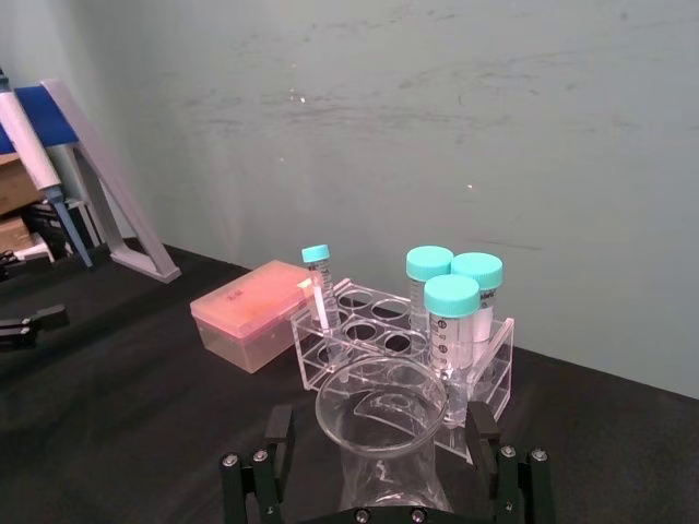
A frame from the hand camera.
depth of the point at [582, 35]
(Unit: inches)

19.6 in

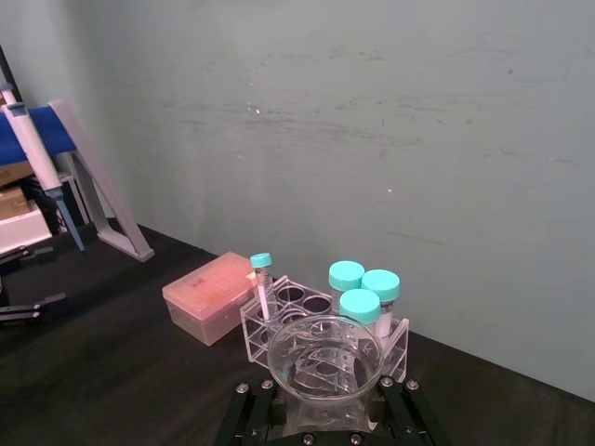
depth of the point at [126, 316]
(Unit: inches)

20.0 in

